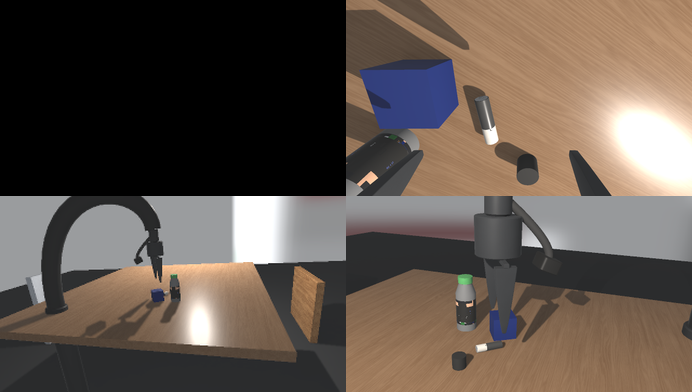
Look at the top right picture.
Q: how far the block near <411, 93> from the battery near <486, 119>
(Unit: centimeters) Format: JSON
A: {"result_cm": 6.8}
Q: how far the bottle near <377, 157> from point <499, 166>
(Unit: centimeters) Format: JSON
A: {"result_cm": 11.8}
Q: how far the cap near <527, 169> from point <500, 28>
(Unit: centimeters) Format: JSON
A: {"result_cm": 14.1}
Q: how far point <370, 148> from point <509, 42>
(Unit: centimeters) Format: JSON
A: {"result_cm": 15.6}
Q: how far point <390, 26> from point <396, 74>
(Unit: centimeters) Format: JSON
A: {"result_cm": 6.3}
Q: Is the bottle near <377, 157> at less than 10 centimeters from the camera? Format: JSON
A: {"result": false}
